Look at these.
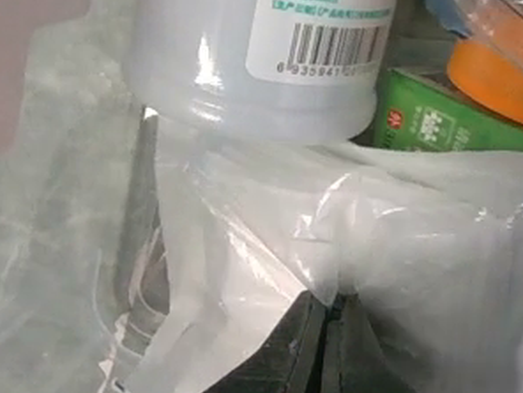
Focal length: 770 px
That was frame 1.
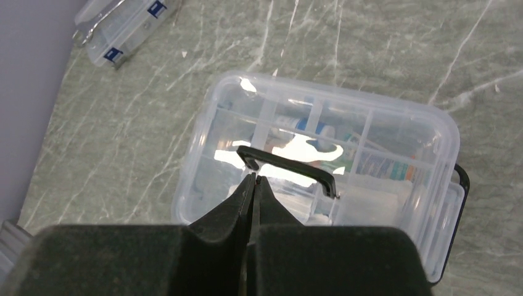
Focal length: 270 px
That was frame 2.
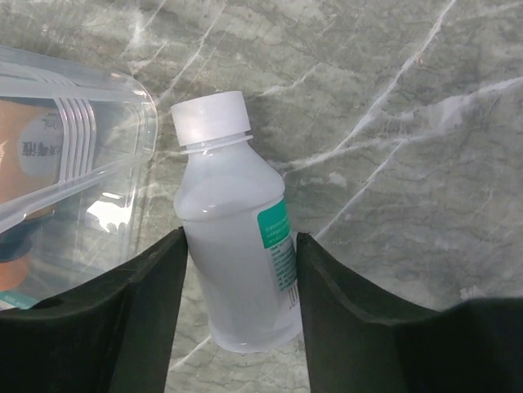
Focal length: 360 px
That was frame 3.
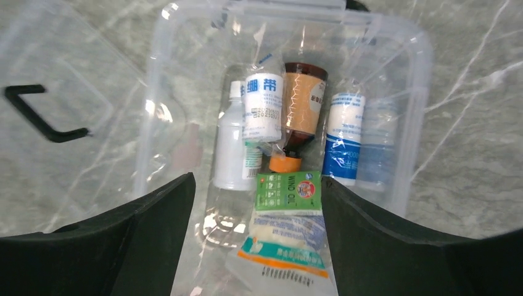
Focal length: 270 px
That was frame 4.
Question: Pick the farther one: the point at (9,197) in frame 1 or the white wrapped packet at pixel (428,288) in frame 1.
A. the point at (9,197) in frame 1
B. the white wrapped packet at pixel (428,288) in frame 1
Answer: A

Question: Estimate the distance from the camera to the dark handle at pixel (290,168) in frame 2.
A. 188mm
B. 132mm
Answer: A

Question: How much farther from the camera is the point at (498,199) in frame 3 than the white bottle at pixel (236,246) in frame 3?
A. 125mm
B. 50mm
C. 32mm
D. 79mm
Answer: C

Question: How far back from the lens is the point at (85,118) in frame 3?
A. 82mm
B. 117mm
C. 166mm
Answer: C

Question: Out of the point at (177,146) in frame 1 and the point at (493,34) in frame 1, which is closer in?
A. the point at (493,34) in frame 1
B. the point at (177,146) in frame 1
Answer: A

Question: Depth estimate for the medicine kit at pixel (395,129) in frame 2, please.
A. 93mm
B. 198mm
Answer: B

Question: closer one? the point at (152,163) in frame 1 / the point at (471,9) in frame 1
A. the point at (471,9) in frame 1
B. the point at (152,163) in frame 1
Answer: A

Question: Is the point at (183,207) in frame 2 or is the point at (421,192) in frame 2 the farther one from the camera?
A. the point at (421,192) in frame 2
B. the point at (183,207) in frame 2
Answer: B

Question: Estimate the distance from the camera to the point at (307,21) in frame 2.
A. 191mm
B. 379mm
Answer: B

